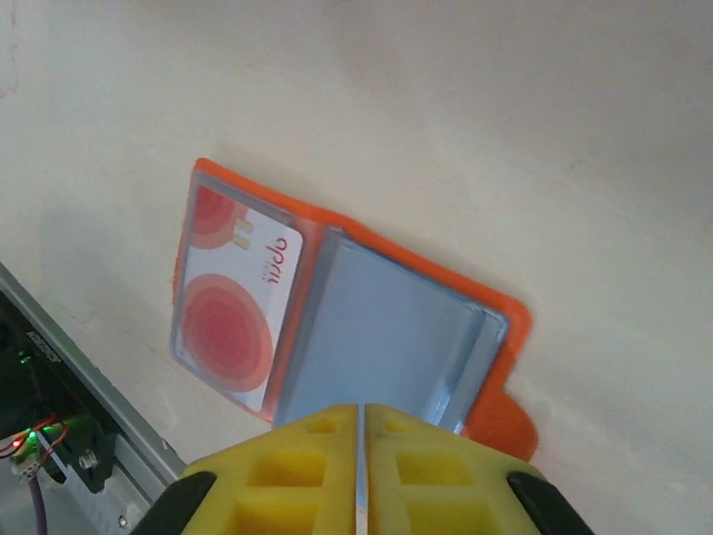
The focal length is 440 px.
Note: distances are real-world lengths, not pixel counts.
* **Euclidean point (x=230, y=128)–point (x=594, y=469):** 18.1 cm
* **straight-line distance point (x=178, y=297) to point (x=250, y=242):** 5.6 cm
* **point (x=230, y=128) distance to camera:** 18.6 cm
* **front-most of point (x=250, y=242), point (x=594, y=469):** point (x=594, y=469)
